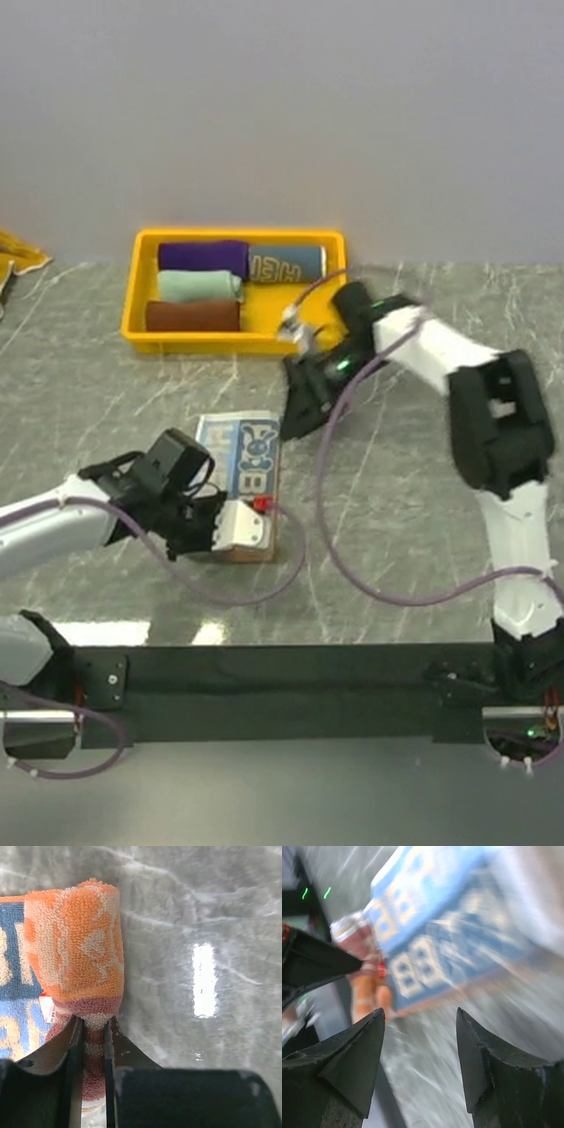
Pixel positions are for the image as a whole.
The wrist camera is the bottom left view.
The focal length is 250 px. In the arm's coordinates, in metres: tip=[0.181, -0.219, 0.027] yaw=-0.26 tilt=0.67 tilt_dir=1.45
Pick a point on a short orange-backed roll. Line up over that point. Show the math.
Short orange-backed roll: at (76, 946)
Going straight down, the gripper lands at: (97, 1019)
Gap right in the image ≈ -0.006 m
Gap up in the image ≈ 0.044 m
Image right, in the arm's axes = (cos(yaw), sin(yaw)) = (cos(-0.26), sin(-0.26)) = (0.966, -0.257)
Image up, in the arm's axes = (-sin(yaw), cos(yaw)) = (0.257, 0.966)
Move = gap right × image right + gap up × image up = -0.006 × (0.966, -0.257) + 0.044 × (0.257, 0.966) = (0.006, 0.044) m
New position = tip + move = (0.181, -0.219) + (0.006, 0.044) = (0.187, -0.175) m
Length of the move = √(0.006² + 0.044²) = 0.044 m
Already lined up (within 0.02 m)? 0.044 ≥ 0.02, so no
